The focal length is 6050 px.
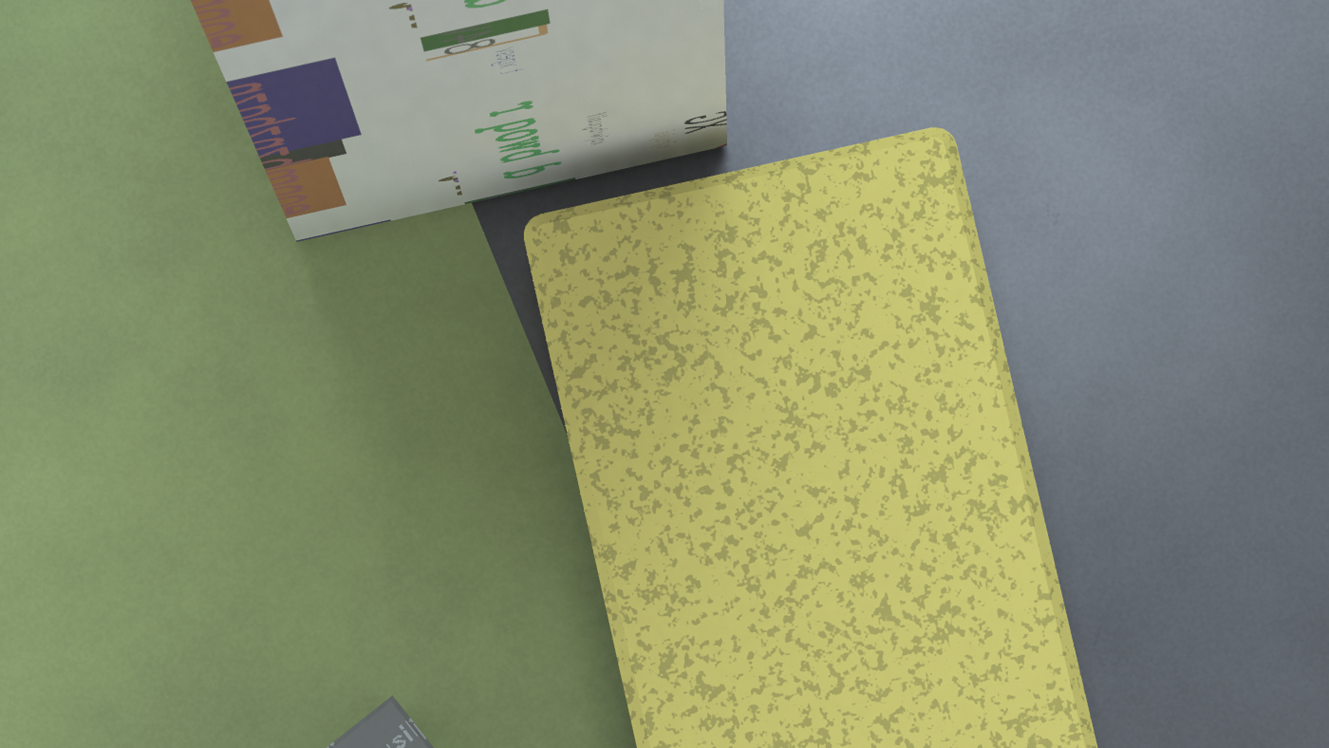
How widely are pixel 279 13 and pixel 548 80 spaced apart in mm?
89

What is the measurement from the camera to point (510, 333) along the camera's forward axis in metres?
0.97

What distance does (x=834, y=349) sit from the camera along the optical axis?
3.099 feet

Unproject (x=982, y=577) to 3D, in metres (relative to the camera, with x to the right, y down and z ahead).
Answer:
(0.049, 0.032, 0.939)

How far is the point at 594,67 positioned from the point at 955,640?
11.3 centimetres

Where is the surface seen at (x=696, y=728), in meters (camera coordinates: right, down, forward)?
(0.005, 0.055, 0.936)

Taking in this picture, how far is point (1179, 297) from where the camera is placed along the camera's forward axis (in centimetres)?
97.1

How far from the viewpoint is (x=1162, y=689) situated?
962 mm

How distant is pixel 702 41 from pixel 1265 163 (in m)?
0.13

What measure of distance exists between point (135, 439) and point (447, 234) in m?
0.06

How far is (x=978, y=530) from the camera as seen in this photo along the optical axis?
37.01 inches

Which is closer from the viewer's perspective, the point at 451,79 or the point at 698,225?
the point at 451,79

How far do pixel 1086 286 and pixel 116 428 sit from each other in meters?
0.16

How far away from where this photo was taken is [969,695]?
0.94 m

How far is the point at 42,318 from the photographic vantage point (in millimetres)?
973

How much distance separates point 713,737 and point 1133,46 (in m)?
0.14

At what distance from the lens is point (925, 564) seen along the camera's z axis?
93.9cm

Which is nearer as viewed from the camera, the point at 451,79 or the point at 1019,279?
the point at 451,79

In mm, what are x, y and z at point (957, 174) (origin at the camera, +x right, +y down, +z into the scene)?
(46, -31, 950)

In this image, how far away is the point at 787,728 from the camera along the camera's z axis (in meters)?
0.94

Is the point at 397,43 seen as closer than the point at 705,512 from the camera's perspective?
Yes
